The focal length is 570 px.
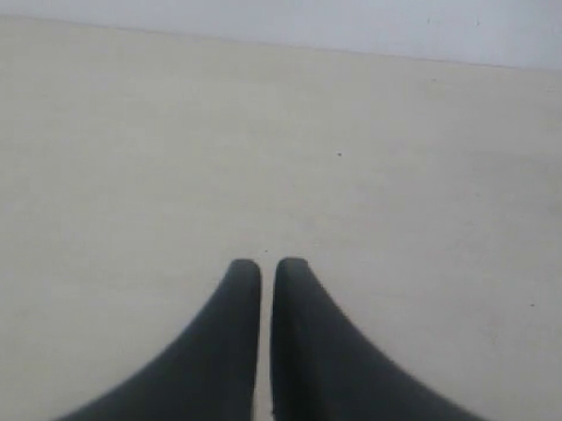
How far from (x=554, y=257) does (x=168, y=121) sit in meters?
0.332

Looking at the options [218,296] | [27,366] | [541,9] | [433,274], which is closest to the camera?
[218,296]

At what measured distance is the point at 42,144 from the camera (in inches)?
18.84

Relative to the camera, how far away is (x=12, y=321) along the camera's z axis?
333mm

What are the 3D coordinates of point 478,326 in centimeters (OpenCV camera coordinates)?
(11.5, 6.8, 34.7)

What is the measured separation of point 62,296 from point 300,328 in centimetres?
29.5

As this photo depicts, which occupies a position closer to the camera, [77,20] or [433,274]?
[433,274]

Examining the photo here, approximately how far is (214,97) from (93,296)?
0.889ft

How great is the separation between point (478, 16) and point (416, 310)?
41.1cm

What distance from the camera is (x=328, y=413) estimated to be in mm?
64

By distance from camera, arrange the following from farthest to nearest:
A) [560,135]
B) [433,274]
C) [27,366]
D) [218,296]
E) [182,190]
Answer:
[560,135]
[182,190]
[433,274]
[27,366]
[218,296]

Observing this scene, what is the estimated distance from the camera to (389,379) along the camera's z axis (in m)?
0.074

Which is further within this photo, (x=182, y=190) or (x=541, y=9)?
(x=541, y=9)

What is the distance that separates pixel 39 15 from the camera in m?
0.691

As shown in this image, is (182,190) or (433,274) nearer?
(433,274)

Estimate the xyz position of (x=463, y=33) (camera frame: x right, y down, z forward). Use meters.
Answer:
(0.205, -0.200, 0.643)

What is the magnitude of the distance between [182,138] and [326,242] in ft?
0.576

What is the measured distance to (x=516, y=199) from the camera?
1.476 ft

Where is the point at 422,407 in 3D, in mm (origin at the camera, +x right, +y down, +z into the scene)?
(16, 22, 66)

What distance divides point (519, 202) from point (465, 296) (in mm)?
121

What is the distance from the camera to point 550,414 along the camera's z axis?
304 mm

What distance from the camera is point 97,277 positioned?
14.25 inches

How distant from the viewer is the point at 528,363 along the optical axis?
32.9 cm
